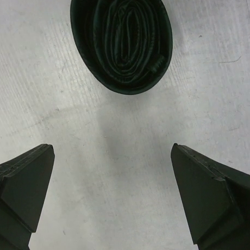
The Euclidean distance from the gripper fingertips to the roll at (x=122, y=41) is 8.4 cm.
